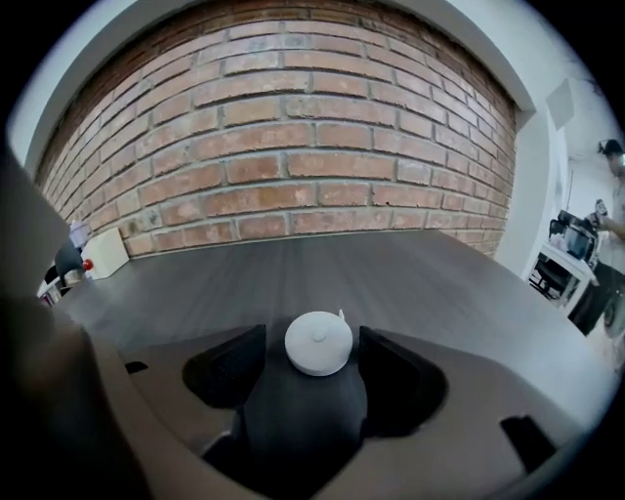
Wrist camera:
### How much distance separates the camera from the tape measure at (318,343)?
The depth of the tape measure at (318,343) is 9.7 centimeters.

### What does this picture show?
A wide-angle view from a gripper shows a round white object between its dark jaws, over a dark surface in front of a brick wall.

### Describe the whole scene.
A gripper with dark jaws is positioned around a round white object on a dark grey surface. Behind the surface is a reddish brick wall framed in white. A person stands near a white table with equipment at the right edge, and a few small items sit at the left.

### Is the dark table at (410,263) further away from the camera than the spot at pixel (259,295)?
yes

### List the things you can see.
A round white object, dark gripper jaws, a dark grey surface, a brick wall, a cream-coloured block-like object, a small red item, a white table with equipment and a person.

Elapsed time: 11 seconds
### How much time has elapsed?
11 seconds have elapsed.

